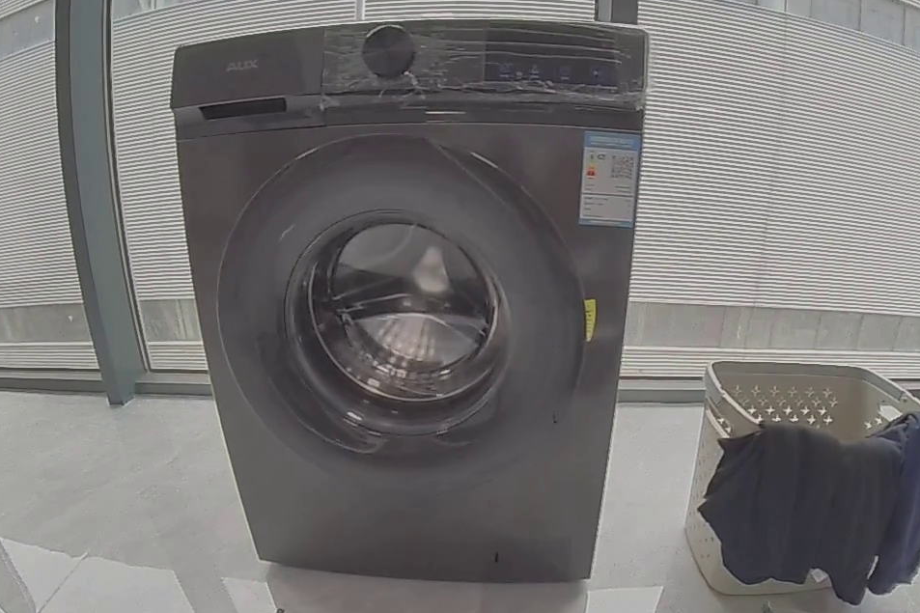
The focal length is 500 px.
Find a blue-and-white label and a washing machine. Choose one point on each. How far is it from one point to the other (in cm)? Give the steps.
Blue-and-white label: pixel (613, 154), depth: about 55.1 cm
Washing machine: pixel (407, 201), depth: about 57.5 cm
Difference in the image plane: about 24.7 cm
Depth difference = 57.5 - 55.1 = 2.4 cm
Total distance = sqrt(difference in the image plane^2 + depth difference^2) = sqrt(24.7^2 + 2.4^2) = 24.8 cm
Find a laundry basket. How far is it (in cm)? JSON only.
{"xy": [838, 397], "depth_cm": 88.6}
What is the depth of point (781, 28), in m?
1.137
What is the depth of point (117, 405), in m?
1.356
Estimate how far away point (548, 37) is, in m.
0.499
